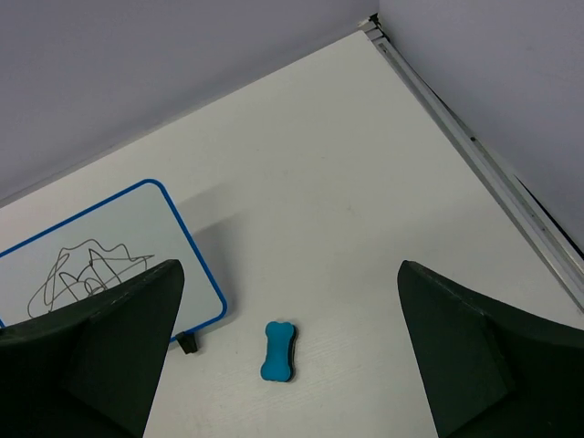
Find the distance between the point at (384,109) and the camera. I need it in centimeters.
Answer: Maybe 59.4 centimeters.
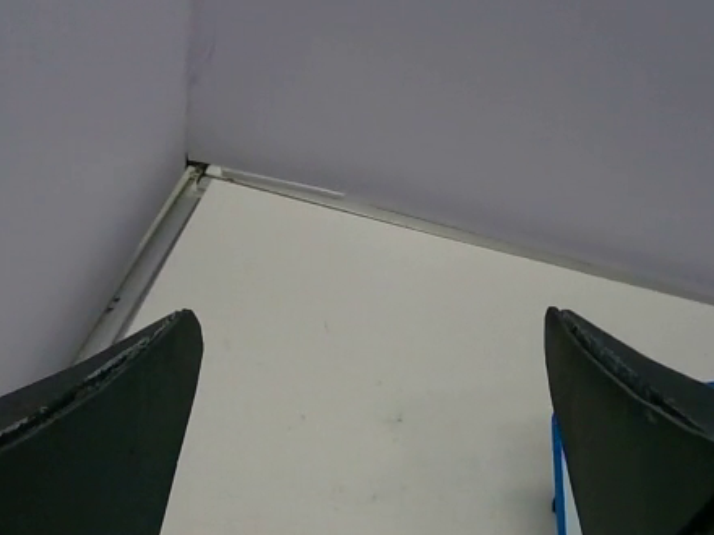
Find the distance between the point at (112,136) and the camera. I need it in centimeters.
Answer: Maybe 64.2 centimeters.
